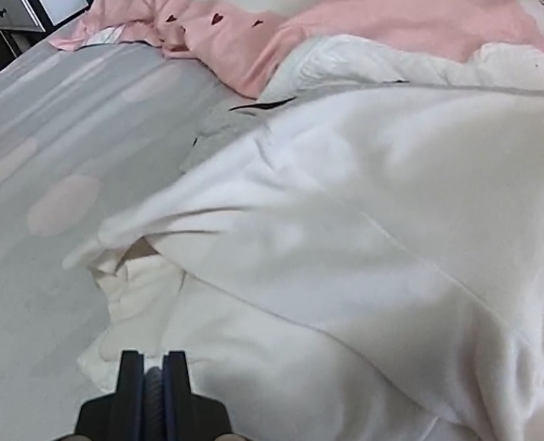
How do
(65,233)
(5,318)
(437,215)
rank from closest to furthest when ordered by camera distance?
(437,215)
(5,318)
(65,233)

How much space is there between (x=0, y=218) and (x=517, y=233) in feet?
1.33

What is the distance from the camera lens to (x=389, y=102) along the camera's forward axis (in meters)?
0.21

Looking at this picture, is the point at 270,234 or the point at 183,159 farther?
the point at 183,159

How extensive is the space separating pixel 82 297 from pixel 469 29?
394mm

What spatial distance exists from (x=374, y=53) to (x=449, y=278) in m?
0.23

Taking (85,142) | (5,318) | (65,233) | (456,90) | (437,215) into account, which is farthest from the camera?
(85,142)

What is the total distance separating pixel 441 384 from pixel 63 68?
620 millimetres

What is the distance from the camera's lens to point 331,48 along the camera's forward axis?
327 mm

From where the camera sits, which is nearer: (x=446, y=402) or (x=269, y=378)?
(x=446, y=402)

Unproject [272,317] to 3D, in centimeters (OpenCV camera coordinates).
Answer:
(0.1, 4.4, 19.2)

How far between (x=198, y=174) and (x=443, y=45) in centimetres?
25.4

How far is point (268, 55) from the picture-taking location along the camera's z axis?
0.36 meters

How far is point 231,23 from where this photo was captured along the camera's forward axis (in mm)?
413

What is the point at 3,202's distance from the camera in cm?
36.6

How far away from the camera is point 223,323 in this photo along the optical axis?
19.1 centimetres

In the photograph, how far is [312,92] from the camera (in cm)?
24.5

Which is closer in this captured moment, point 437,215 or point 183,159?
point 437,215

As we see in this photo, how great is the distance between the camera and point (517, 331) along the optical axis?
0.431 ft

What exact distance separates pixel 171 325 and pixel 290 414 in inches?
2.77

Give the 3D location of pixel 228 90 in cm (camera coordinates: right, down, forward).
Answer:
(-3.7, -12.6, 40.4)

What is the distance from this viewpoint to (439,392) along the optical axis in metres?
0.14

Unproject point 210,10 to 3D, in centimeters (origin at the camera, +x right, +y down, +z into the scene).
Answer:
(-5.6, -23.6, 43.7)
